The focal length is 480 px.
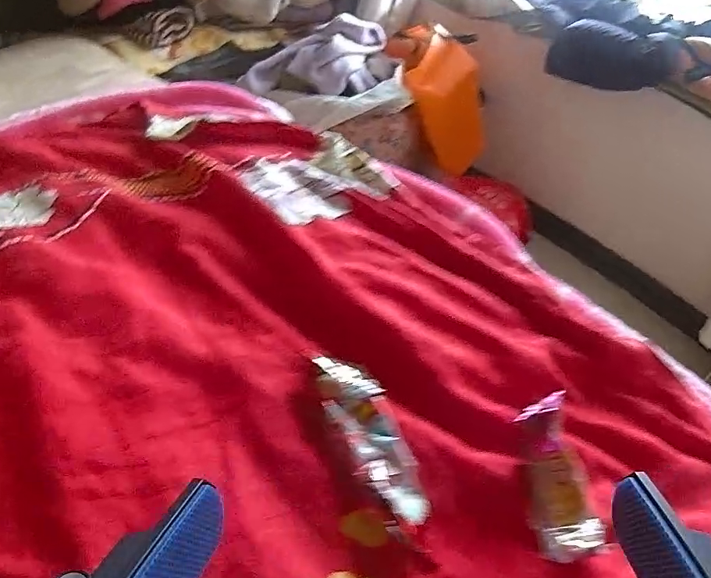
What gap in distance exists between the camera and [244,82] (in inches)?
50.79

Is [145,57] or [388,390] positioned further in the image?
[145,57]

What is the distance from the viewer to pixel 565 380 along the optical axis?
266mm

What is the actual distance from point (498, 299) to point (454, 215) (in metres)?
0.109

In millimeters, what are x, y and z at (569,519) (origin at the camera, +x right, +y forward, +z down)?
(97, 185, 104)

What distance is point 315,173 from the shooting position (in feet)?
1.355

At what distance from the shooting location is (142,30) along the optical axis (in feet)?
3.957

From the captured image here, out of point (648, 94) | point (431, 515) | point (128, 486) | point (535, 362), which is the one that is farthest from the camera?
point (648, 94)

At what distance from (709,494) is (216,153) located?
18.48 inches

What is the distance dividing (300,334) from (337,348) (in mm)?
22

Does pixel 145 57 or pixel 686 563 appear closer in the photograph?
pixel 686 563

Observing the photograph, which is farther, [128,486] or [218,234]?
[218,234]

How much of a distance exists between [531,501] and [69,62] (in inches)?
46.21

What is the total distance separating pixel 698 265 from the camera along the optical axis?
1.208 m

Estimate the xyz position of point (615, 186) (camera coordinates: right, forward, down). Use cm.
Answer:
(80.2, 133.7, -34.9)

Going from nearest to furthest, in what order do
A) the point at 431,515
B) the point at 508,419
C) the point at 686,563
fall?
1. the point at 686,563
2. the point at 431,515
3. the point at 508,419

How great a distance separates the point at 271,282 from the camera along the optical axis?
28.4 cm

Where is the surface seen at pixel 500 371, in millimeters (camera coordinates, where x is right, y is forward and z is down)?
(80, 253, 44)

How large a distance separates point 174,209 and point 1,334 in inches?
6.43

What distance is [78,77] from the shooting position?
0.746m

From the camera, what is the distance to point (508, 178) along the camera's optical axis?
5.228 ft

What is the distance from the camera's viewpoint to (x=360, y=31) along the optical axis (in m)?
1.295

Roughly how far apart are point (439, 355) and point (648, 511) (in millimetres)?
167
